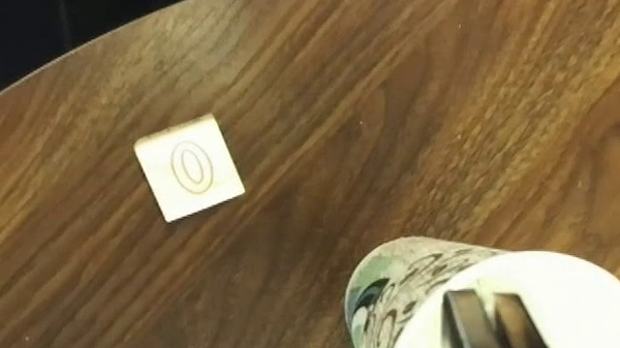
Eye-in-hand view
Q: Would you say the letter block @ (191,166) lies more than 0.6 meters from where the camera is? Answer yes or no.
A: No.
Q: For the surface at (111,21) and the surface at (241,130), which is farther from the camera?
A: The surface at (111,21).
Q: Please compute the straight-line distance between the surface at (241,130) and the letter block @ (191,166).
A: 0.039 meters.
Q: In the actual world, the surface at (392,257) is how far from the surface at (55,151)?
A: 0.136 meters.
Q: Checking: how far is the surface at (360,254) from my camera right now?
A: 0.327 meters.
